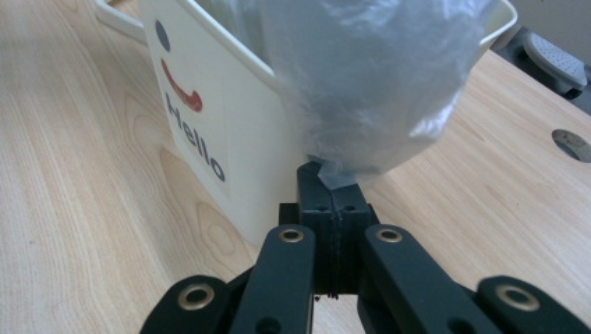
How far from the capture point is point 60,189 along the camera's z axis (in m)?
0.203

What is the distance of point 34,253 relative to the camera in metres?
0.178

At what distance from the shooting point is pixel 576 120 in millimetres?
372

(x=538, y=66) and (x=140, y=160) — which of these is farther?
(x=538, y=66)

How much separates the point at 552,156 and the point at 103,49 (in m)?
0.473

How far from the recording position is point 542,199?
0.924 ft

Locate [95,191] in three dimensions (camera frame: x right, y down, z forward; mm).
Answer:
(-137, 17, 207)

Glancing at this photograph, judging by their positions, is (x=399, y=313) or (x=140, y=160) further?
(x=140, y=160)

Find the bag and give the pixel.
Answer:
[335, 173]

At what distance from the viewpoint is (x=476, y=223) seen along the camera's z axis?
0.825 feet

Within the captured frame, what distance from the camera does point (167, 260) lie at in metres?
0.189

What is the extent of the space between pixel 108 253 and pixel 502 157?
35.3 centimetres

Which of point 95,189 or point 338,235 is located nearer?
point 338,235

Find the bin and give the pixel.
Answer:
[209, 131]

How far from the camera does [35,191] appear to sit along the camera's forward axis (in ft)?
0.655

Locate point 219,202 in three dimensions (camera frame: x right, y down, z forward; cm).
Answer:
(-5.1, 2.5, 20.8)

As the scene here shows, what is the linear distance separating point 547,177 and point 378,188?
0.189 metres

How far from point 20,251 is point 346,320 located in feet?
0.656

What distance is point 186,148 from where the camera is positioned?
213mm
